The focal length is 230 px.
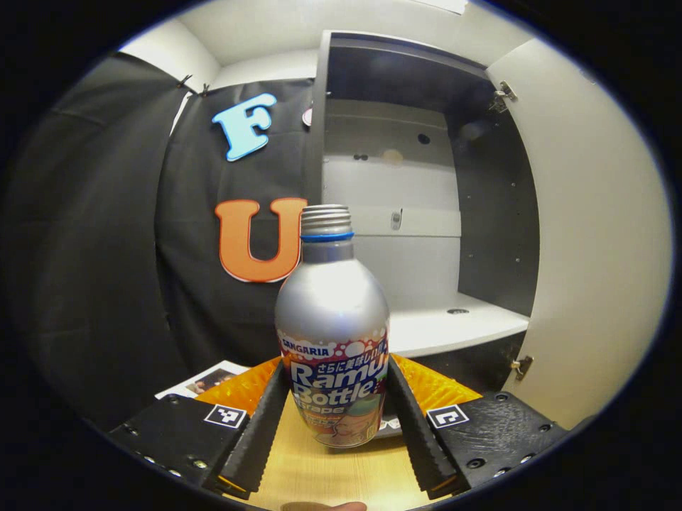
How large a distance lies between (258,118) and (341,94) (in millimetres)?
396

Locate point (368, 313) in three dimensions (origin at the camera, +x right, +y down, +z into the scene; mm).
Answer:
(12, 29, 97)

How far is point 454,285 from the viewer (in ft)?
1.741

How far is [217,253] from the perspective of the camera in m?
0.626

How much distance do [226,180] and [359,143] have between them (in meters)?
0.452

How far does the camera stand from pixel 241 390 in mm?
90

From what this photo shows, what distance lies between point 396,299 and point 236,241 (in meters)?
0.488

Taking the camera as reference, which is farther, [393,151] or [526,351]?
[393,151]

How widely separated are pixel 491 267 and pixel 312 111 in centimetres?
45.3

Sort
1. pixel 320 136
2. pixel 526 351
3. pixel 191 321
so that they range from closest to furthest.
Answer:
pixel 320 136, pixel 526 351, pixel 191 321

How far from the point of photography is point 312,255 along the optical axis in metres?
0.104

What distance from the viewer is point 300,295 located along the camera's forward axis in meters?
0.099

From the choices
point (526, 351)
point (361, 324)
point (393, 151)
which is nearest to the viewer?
point (361, 324)

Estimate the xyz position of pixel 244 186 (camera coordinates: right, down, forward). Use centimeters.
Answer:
(-31.2, -25.3, 65.3)

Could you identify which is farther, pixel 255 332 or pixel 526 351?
pixel 255 332

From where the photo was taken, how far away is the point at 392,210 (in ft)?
1.667

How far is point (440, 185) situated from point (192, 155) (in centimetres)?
84.0

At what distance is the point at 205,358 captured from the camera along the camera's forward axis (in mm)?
625

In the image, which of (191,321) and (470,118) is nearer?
(470,118)

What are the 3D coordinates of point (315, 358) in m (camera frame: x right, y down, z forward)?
(-0.012, 0.052, 0.092)

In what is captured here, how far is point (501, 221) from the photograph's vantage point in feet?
1.200

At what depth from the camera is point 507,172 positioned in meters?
0.325

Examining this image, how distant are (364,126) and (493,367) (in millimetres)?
698
